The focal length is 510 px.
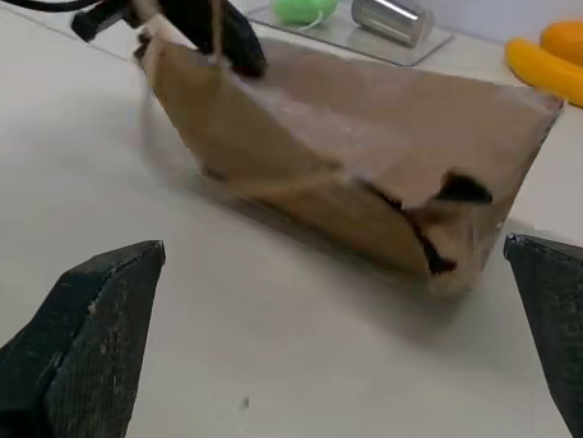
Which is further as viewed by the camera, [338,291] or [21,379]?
[338,291]

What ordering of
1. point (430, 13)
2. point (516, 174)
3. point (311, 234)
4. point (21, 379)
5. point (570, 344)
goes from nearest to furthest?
1. point (21, 379)
2. point (570, 344)
3. point (516, 174)
4. point (311, 234)
5. point (430, 13)

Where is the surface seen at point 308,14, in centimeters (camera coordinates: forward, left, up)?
(62.0, -2.0, 25.3)

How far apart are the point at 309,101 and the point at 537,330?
0.704 feet

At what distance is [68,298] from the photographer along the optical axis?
7.0 cm

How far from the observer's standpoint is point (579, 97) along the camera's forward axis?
1.777 ft

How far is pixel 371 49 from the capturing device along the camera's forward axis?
0.601 m

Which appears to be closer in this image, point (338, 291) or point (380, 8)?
point (338, 291)

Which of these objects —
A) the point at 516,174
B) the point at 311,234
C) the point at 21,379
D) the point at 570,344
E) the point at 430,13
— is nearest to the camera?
the point at 21,379

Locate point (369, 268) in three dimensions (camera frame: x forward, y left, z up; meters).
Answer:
(0.299, -0.046, -0.029)

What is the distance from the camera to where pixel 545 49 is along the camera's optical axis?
622 millimetres

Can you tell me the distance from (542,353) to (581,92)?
0.546 m

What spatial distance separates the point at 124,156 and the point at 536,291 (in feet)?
1.067

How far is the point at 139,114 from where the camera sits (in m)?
0.414

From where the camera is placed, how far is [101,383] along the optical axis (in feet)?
0.231

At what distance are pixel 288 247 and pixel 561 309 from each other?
229mm

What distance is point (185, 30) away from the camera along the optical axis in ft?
0.965

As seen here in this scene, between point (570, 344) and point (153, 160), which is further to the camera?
point (153, 160)

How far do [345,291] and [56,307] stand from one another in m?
0.226

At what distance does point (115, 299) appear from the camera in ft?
0.250

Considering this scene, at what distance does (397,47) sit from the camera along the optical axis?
611mm

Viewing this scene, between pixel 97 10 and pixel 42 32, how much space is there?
0.309 m

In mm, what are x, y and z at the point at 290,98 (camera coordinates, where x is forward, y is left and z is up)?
(288, 1, 69)
